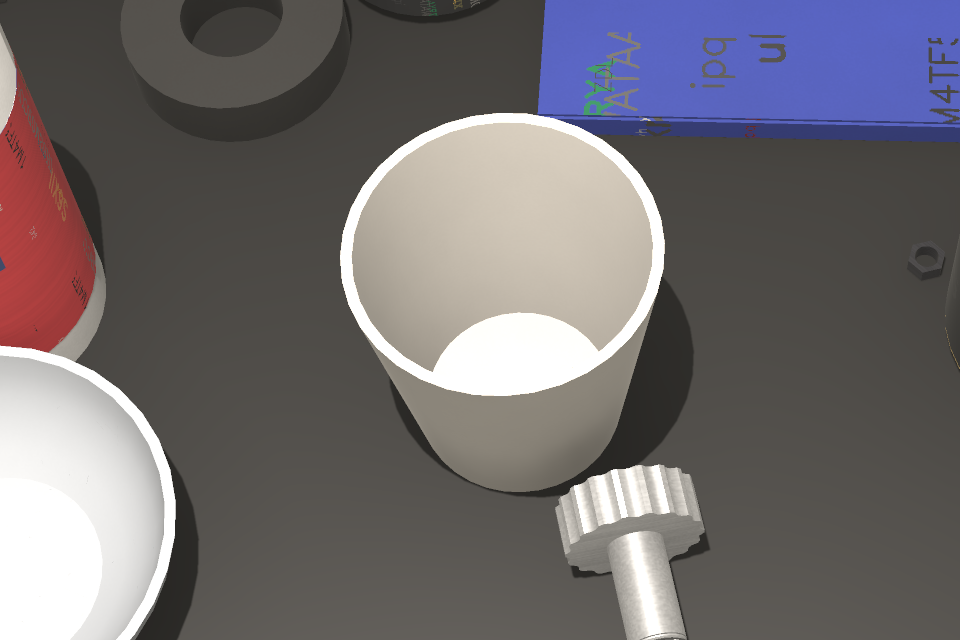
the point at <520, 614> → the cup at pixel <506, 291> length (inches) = 4
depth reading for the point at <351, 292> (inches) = 24
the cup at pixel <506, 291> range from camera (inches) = 27
